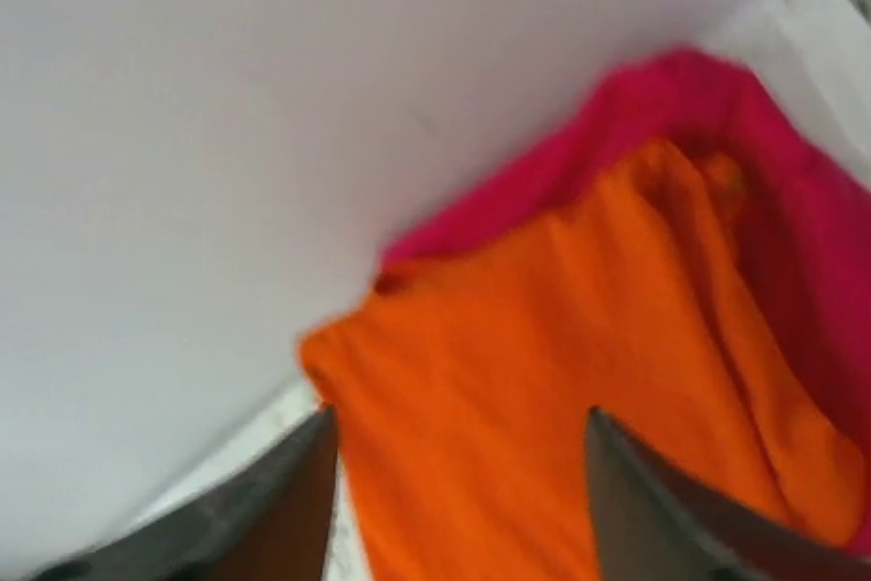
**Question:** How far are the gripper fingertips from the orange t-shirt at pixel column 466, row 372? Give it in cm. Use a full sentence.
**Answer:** The straight-line distance between the gripper tips and the orange t-shirt at pixel column 466, row 372 is 15.3 centimetres.

